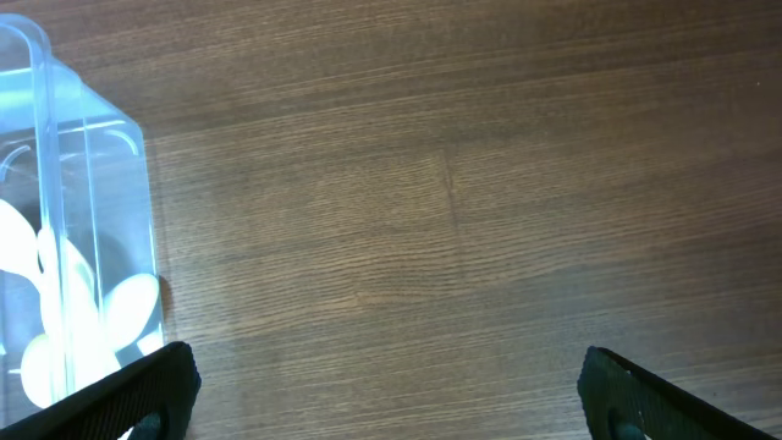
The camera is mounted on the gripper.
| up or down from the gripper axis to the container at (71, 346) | down |
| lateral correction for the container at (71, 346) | left by 5.7 inches |
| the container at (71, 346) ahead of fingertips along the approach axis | 2.6 inches |
